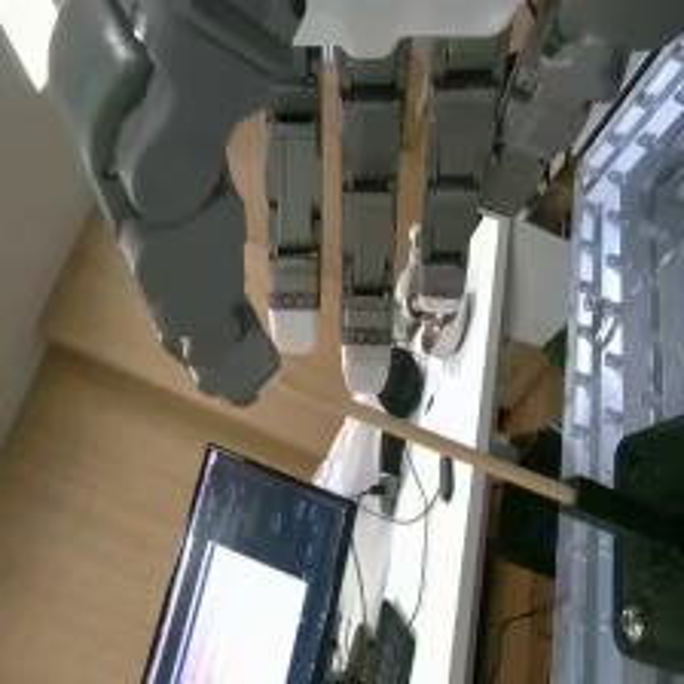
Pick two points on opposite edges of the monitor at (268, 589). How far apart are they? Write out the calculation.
Physical size ~ 31.6 cm
Edge pixels: (179, 564), (334, 608)
Size in pixels = sqrt((334 - 179)**2 + (608 - 564)**2) = 161 px
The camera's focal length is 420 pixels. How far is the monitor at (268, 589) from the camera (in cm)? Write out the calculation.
Depth = focal length * physical size / size in pixels = 420 * 31.6 / 161 = 82.4 cm
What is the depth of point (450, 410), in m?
0.674
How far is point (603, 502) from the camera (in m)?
0.157
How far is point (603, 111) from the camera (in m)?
0.306
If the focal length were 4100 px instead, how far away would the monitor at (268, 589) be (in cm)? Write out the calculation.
Depth = focal length * physical size / size in pixels = 4100 * 31.6 / 161 = 804.7 cm
